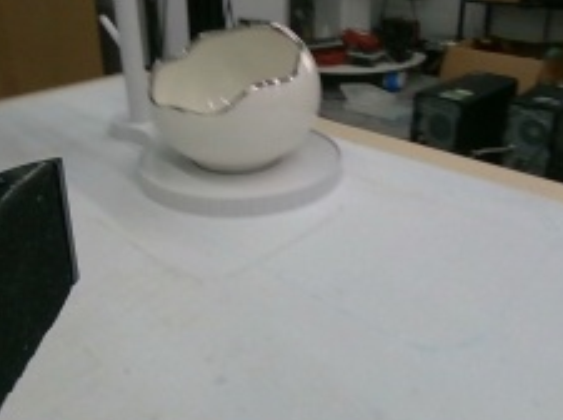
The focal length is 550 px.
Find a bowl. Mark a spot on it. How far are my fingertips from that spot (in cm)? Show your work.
Where the fingertips would meet: pixel (315, 188), depth ≈ 11.2 cm
Bowl: pixel (251, 126), depth ≈ 38.1 cm
Ahead = object depth − fingertip depth = 38.1 − 11.2 = 26.9 cm
Right of the fingertips ≈ -2.3 cm
Down from the fingertips ≈ -2.8 cm
Straight-line distance = √(ahead² + right² + down²) = √(26.9² + (-2.3)² + (-2.8)²) = 27.1 cm
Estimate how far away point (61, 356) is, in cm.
26.1
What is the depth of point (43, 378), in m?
0.248
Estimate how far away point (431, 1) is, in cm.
335.7
